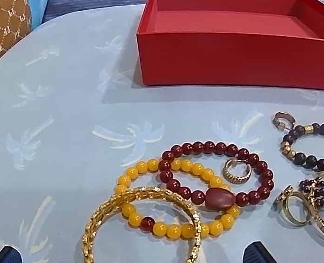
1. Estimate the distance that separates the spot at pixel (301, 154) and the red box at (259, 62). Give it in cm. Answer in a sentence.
Measured point to point, the spot at pixel (301, 154) and the red box at (259, 62) are 9 centimeters apart.
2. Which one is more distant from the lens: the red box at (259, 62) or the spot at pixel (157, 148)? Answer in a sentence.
In this photo, of the red box at (259, 62) and the spot at pixel (157, 148), the more distant one is the red box at (259, 62).
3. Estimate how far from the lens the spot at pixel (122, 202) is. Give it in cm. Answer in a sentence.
From the viewpoint of this photo, the spot at pixel (122, 202) is 15 centimeters away.
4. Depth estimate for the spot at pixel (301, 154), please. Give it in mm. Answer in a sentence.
The spot at pixel (301, 154) appears at a camera distance of 173 millimeters.
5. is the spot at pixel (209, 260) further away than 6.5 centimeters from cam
Yep.
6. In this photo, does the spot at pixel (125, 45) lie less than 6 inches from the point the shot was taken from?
Nope.
